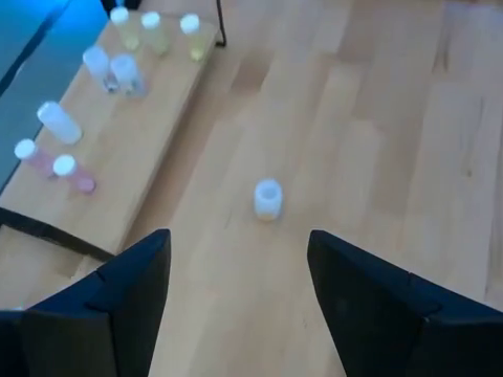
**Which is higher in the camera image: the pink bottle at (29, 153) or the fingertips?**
The pink bottle at (29, 153) is higher in the camera image.

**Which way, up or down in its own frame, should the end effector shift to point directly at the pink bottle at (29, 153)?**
Go down.

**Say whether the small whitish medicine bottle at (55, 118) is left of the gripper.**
yes

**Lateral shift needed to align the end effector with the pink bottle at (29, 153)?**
23.2 centimeters left, approximately.

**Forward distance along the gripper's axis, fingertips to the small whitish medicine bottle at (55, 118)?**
Still 35.0 centimeters.

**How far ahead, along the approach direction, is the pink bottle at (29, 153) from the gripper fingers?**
31.0 centimeters from the fingertips.

